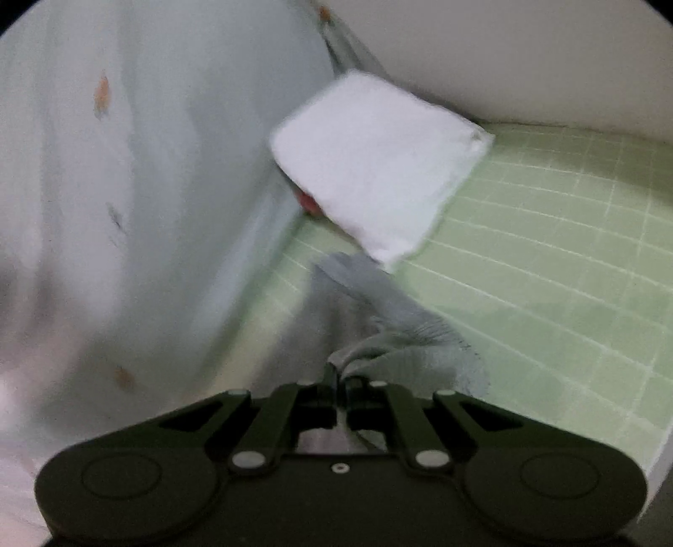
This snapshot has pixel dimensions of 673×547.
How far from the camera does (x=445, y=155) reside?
1.060 feet

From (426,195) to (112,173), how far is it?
0.412m

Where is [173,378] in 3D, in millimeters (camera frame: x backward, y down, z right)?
(-499, 167, -314)

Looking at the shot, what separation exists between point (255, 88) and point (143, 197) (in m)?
0.235

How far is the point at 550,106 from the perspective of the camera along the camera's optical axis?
28.1 centimetres

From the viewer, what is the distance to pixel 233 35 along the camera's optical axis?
32.6 centimetres

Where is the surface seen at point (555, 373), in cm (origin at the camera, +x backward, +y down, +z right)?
(-19.0, 6.4, 16.2)

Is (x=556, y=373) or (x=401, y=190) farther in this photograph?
(x=401, y=190)

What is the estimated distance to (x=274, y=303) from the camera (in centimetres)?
50.4

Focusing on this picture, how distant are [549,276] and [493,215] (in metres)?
0.106

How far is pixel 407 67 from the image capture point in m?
0.399

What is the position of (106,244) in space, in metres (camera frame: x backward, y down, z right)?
(-0.343, -0.062, -0.334)

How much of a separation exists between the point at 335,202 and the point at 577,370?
1.078ft

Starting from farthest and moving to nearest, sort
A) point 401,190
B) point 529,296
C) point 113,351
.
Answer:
1. point 113,351
2. point 401,190
3. point 529,296

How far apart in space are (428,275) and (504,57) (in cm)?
30.0

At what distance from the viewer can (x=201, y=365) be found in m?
0.529

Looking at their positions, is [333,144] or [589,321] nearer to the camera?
[589,321]

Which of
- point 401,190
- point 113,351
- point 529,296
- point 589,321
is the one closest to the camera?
point 589,321

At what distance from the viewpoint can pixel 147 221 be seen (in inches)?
14.75

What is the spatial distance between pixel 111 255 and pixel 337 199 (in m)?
0.333

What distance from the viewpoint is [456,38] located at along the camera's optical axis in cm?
28.8

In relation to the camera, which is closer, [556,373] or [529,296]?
[556,373]

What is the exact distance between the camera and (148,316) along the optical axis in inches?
17.05
